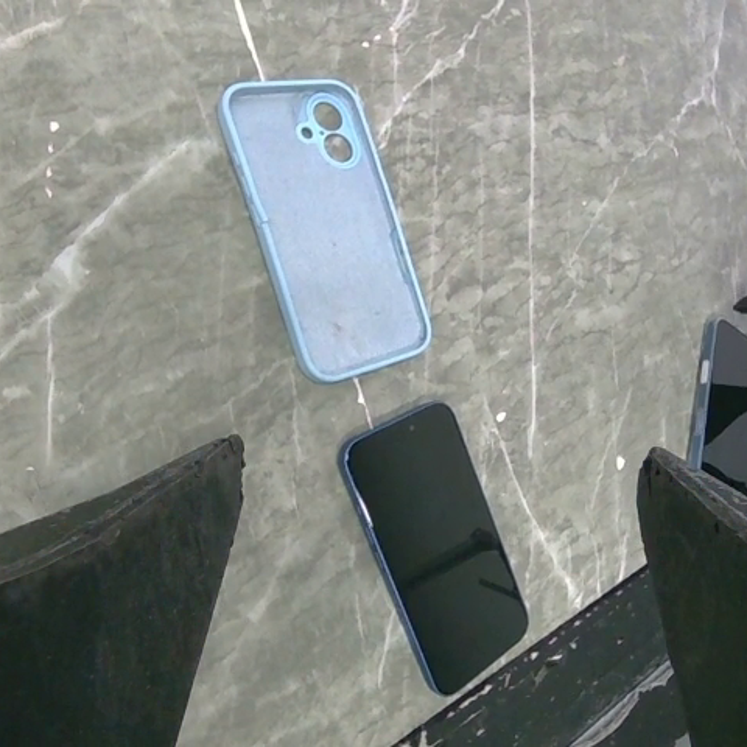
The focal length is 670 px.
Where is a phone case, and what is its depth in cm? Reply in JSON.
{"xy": [315, 185], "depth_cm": 34.6}
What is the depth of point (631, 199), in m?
0.502
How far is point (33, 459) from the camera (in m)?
0.263
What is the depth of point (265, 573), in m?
0.310
